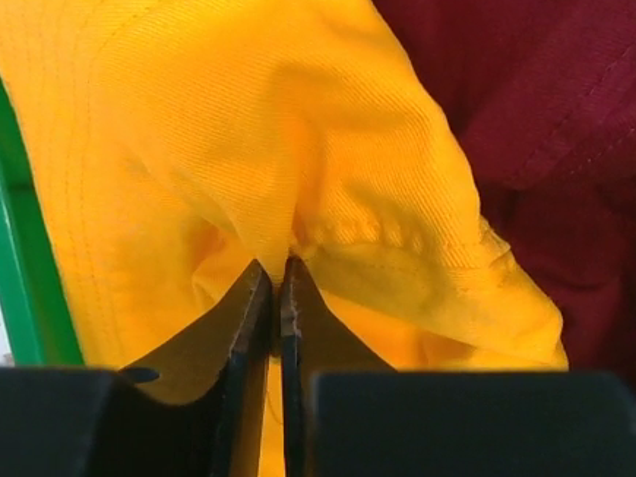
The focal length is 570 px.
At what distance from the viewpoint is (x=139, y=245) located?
0.175m

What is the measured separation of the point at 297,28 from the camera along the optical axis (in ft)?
0.369

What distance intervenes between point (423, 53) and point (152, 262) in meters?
0.105

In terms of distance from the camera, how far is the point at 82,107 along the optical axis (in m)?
0.141

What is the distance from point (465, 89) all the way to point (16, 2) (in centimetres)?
10.8

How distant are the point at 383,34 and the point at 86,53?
6.5cm

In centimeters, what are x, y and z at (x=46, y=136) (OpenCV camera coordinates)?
(-7.8, -2.9, 16.0)

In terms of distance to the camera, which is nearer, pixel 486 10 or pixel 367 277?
pixel 486 10

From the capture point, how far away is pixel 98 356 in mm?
205

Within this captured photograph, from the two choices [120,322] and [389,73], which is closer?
[389,73]

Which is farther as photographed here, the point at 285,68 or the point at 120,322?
the point at 120,322

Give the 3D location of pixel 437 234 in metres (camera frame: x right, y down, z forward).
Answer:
(0.026, -0.001, 0.125)

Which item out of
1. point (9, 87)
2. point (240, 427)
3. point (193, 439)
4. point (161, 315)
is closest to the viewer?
point (193, 439)

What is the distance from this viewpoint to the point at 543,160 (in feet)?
0.383

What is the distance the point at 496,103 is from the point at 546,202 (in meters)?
0.064

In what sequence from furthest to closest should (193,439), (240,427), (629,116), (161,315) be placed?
1. (161,315)
2. (629,116)
3. (240,427)
4. (193,439)

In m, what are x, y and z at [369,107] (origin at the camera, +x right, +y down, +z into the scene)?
(0.011, -0.027, 0.118)

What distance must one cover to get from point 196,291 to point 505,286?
3.70 inches

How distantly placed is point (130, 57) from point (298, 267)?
59 mm

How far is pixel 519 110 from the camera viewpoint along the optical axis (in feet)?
0.369

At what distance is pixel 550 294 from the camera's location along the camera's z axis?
0.601 feet

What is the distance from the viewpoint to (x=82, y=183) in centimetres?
16.5

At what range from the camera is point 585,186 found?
16.0 centimetres
